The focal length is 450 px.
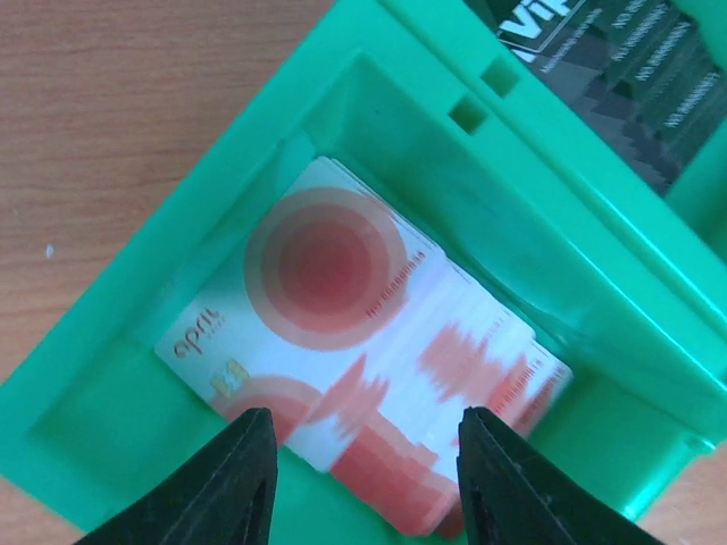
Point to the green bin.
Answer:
(102, 386)

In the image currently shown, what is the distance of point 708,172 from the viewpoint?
0.178 metres

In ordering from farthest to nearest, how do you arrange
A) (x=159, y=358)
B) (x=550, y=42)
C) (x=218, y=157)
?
(x=550, y=42)
(x=159, y=358)
(x=218, y=157)

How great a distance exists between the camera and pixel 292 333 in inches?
5.90

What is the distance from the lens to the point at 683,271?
4.14 inches

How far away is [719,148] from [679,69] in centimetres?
3.6

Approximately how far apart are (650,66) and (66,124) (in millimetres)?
219

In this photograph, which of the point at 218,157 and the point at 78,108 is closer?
the point at 218,157

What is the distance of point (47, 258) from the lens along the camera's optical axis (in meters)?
0.155

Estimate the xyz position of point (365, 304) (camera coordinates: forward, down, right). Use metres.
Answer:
(0.151, 0.010, 0.002)

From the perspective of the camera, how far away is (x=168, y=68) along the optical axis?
155mm

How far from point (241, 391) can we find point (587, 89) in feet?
0.557

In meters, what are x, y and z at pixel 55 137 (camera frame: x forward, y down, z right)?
(0.153, -0.047, -0.106)

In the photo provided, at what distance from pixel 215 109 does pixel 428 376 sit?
12.1 centimetres

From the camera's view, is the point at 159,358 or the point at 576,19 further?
the point at 576,19

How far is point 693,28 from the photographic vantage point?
0.174 metres

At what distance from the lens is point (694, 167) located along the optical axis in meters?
0.177

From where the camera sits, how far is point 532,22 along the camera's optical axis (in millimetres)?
165
